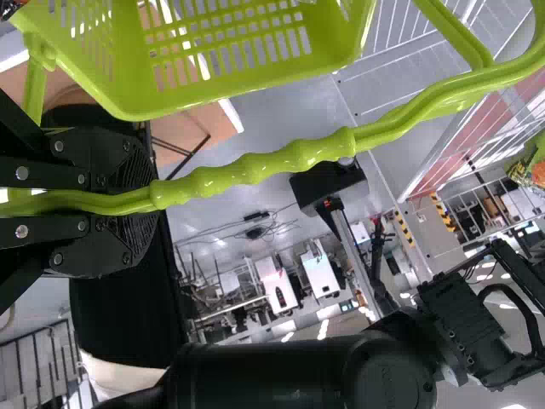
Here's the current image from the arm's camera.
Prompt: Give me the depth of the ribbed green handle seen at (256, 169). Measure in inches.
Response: 6.2 in or so.

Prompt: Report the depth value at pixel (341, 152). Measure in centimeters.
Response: Looks like 15.8 cm.

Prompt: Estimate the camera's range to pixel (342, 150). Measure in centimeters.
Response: Approximately 15.8 cm.

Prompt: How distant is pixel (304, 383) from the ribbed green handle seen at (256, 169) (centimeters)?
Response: About 19.8 cm apart.

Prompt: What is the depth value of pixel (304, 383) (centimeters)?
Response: Somewhere near 26.7 cm.

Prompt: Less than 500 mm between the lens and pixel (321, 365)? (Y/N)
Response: Y

